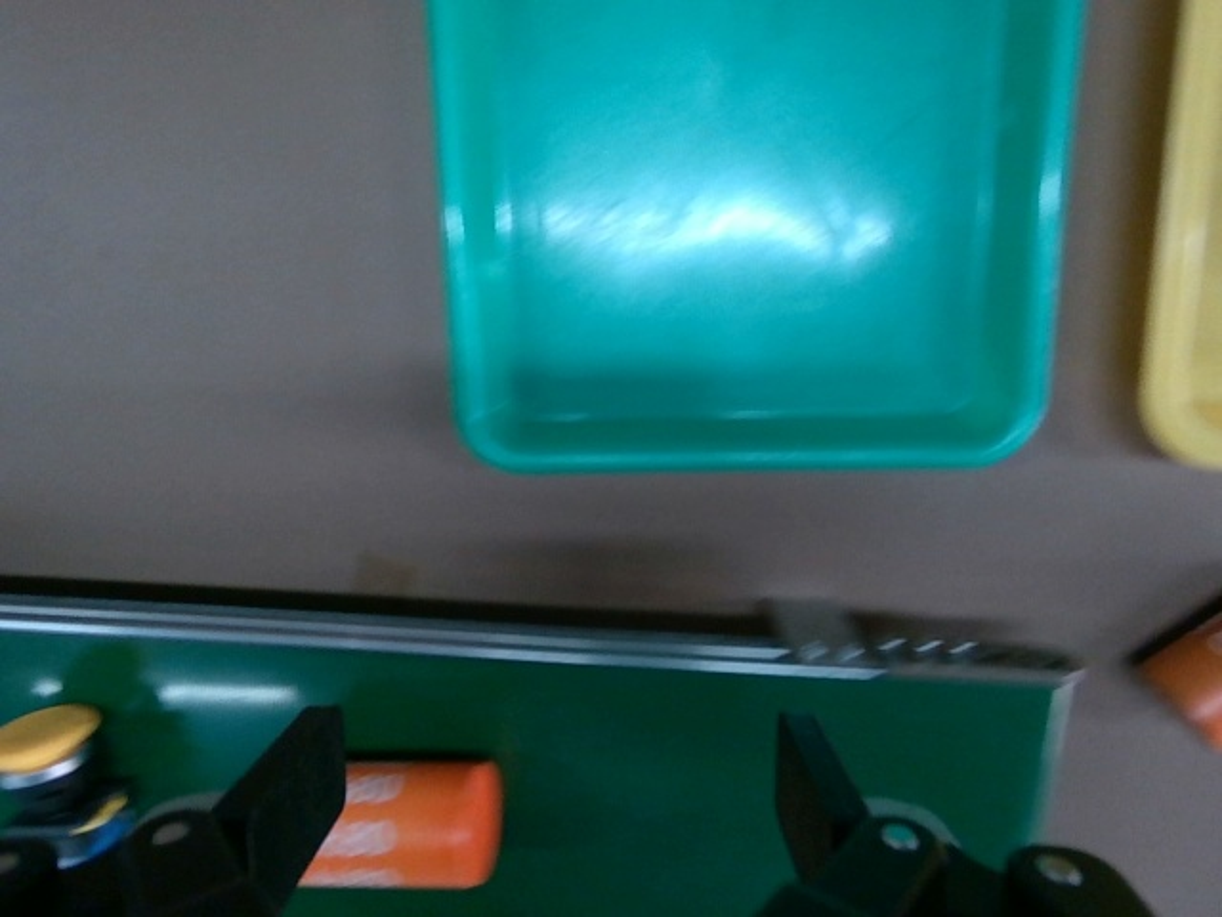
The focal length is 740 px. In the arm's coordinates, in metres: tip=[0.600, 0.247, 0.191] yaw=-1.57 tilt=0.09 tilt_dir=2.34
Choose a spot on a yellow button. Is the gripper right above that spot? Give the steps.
Yellow button: pixel (41, 740)
Spot straight below the gripper: (616, 513)
Gap right in the image ~ -0.232 m
Gap up in the image ~ -0.077 m
Image right, in the arm's axes = (cos(yaw), sin(yaw)) = (cos(-1.57), sin(-1.57)) = (0.001, -1.000)
Image up, in the arm's axes = (-sin(yaw), cos(yaw)) = (1.000, 0.001)
Move = gap right * image right + gap up * image up = -0.232 * (0.001, -1.000) + (-0.077) * (1.000, 0.001) = (-0.077, 0.232) m
Target = tip + move = (0.600, 0.247) + (-0.077, 0.232) = (0.523, 0.479) m
Length of the move = sqrt((-0.077)**2 + 0.232**2) = 0.244 m
Lined up (within 0.02 m)? 0.244 >= 0.02, so no
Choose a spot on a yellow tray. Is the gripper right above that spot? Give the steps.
Yellow tray: pixel (1180, 371)
Spot straight below the gripper: (616, 513)
Gap right in the image ~ 0.249 m
Gap up in the image ~ 0.067 m
Image right, in the arm's axes = (cos(yaw), sin(yaw)) = (cos(-1.57), sin(-1.57)) = (0.001, -1.000)
Image up, in the arm's axes = (-sin(yaw), cos(yaw)) = (1.000, 0.001)
Move = gap right * image right + gap up * image up = 0.249 * (0.001, -1.000) + 0.067 * (1.000, 0.001) = (0.067, -0.249) m
Target = tip + move = (0.600, 0.247) + (0.067, -0.249) = (0.667, -0.002) m
Length of the move = sqrt(0.067**2 + (-0.249)**2) = 0.258 m
Lined up (within 0.02 m)? 0.258 >= 0.02, so no
